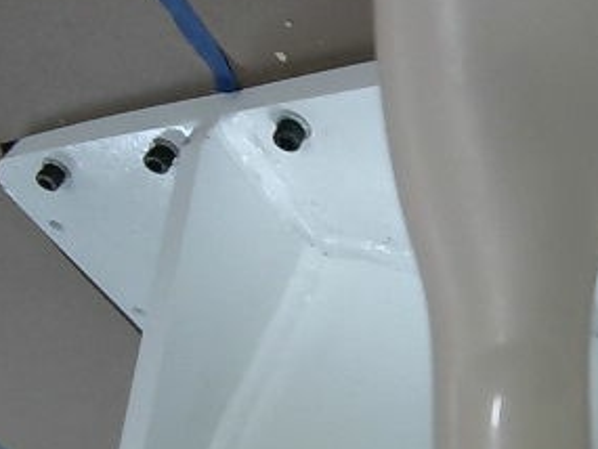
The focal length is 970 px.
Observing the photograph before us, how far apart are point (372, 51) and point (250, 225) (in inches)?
3.05

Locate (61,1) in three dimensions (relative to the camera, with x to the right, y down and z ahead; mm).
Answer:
(-81, -77, 349)

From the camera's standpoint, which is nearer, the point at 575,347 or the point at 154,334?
the point at 575,347

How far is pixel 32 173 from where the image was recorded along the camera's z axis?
1.350 ft

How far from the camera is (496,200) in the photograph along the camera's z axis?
12.3 cm

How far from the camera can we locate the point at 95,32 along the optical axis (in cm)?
35.4

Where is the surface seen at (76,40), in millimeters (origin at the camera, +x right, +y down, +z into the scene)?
(-79, -66, 361)

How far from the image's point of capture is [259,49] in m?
0.33

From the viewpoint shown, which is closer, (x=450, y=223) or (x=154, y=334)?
(x=450, y=223)

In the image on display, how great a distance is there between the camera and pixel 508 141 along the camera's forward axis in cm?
12.3

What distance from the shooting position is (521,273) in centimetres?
12.3

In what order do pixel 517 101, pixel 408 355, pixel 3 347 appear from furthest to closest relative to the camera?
pixel 3 347 > pixel 408 355 > pixel 517 101

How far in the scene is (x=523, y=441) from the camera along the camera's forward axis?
122 millimetres

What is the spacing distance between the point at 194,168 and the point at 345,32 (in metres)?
0.07

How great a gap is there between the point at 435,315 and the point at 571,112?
0.03 m

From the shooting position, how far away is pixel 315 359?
1.137ft

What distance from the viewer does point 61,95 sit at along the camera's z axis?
15.30 inches

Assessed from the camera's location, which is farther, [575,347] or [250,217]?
[250,217]

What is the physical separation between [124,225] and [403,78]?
295mm

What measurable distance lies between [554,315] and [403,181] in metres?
0.03

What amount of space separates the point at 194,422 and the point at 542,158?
21.6 centimetres

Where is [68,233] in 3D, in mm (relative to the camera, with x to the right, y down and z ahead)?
(-98, 4, 435)

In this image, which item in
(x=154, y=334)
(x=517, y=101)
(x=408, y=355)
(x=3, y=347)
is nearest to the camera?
(x=517, y=101)
